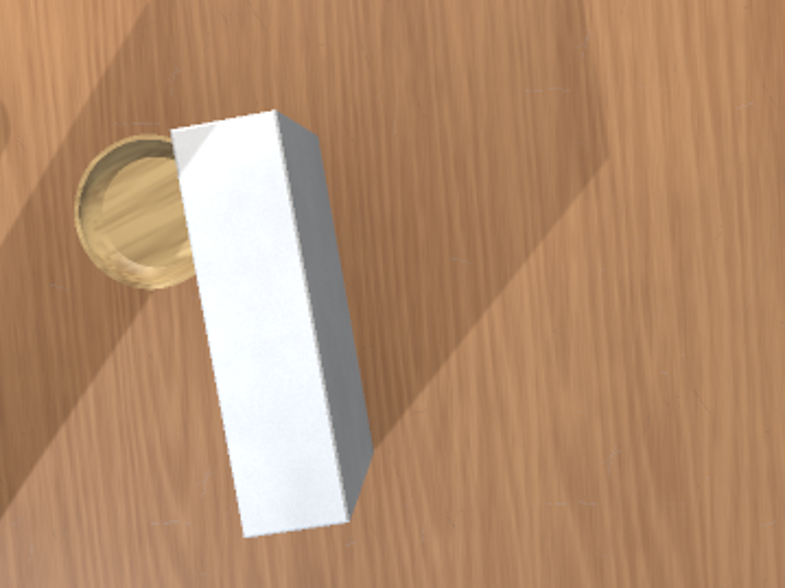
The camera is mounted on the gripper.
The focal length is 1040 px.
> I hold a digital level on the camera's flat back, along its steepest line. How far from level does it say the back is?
5°.
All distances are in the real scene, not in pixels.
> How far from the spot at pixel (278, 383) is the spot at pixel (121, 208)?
13 cm.
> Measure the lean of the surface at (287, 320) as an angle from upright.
90°.
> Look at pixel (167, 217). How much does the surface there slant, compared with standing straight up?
90°.
